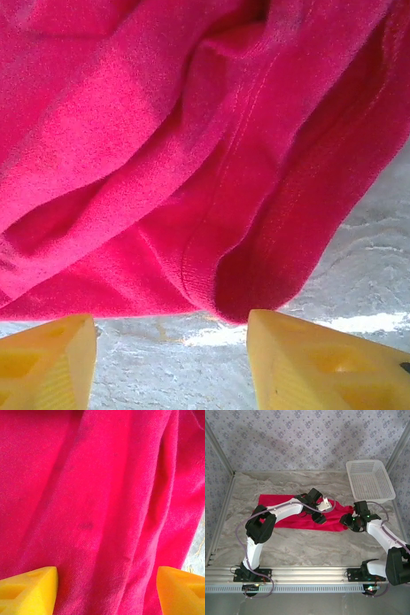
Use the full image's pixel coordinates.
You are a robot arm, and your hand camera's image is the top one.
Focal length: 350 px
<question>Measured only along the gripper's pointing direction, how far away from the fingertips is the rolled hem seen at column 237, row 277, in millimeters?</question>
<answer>Approx. 36mm.</answer>
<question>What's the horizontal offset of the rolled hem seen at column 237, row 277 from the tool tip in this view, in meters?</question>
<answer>0.026m to the right to line up with the rolled hem seen at column 237, row 277.</answer>
